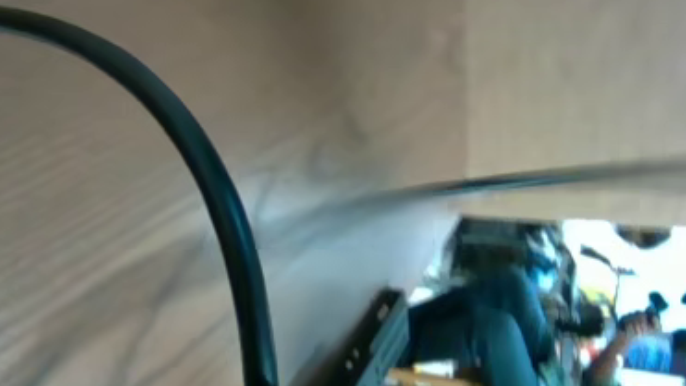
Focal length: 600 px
Work out how far pixel <315, 383> is from the camera's viewpoint. I need it in cm. Round it. Use a full sentence.

In this image, the depth of pixel <315, 383> is roughly 51cm.

Which has more distance from the camera: pixel <41, 283> or pixel <330, 281>? Use a full sentence.

When pixel <330, 281> and pixel <41, 283> are compared by camera distance, the farther is pixel <330, 281>.

what depth is pixel <134, 128> at
I need it in cm. Round it. Use a full sentence.

From the lens, pixel <134, 128> is about 29cm away.

Need to know the nearer one: pixel <400, 180> or pixel <291, 87>. Use a full sentence.

Comparing pixel <400, 180> with pixel <291, 87>, the nearer to the camera is pixel <291, 87>.

From the camera, how far is pixel <659, 72>? I need it in cm. Round it. Use a full sentence.

The distance between the camera and pixel <659, 72> comes out to 78cm.

How far do you reckon pixel <315, 383> is from pixel <134, 128>? I need it in cm. Round it. Use a full sentence.

Measured point to point, pixel <315, 383> and pixel <134, 128> are 30cm apart.

